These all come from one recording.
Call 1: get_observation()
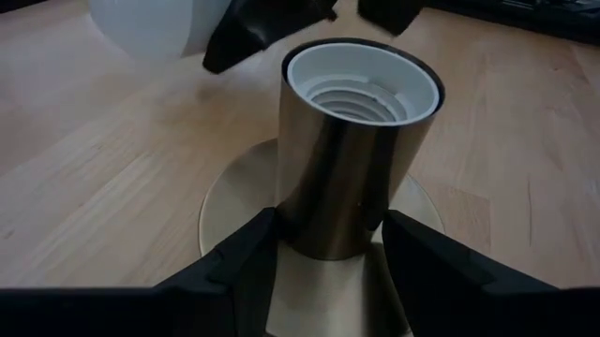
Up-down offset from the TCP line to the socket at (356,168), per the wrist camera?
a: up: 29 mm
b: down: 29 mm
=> a
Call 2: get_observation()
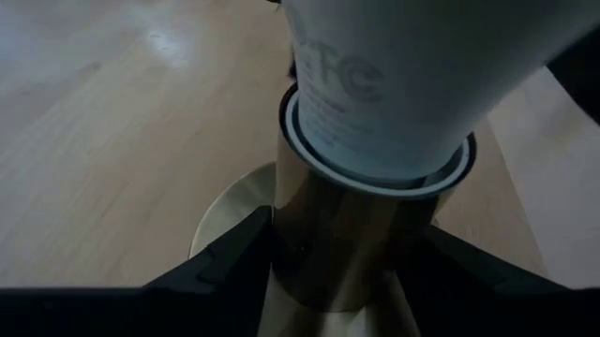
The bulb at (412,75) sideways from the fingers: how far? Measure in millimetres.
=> right: 6 mm
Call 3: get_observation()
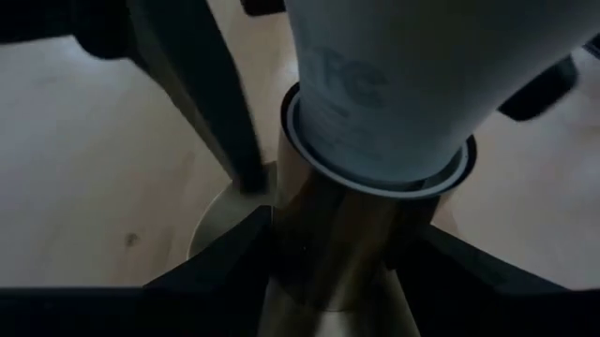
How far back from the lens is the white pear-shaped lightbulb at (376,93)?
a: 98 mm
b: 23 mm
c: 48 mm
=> c
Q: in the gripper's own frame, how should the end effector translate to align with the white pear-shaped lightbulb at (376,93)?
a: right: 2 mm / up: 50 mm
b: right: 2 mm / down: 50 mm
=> a
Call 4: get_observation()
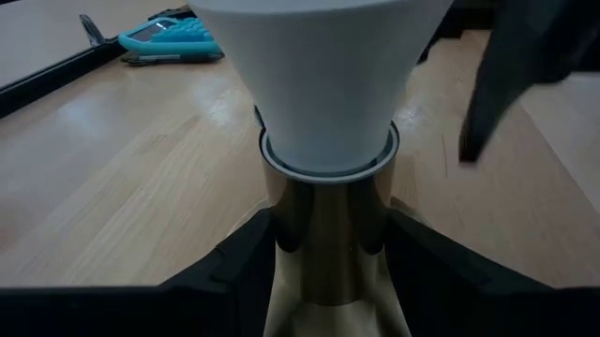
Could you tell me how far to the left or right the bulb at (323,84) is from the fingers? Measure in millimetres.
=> left: 6 mm
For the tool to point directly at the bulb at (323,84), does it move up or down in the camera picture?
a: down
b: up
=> b
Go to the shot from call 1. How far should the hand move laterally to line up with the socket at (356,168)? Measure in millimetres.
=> right: 4 mm
